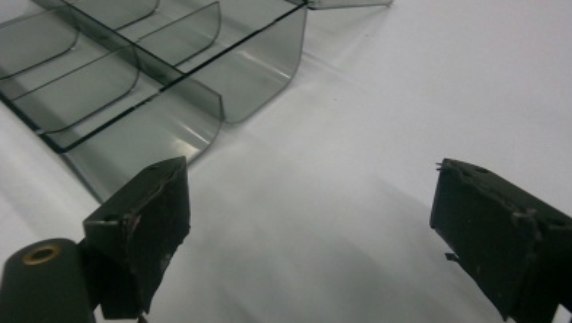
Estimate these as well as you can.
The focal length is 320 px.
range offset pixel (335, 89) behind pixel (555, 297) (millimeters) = 116
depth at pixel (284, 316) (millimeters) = 107
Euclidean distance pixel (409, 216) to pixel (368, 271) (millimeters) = 32
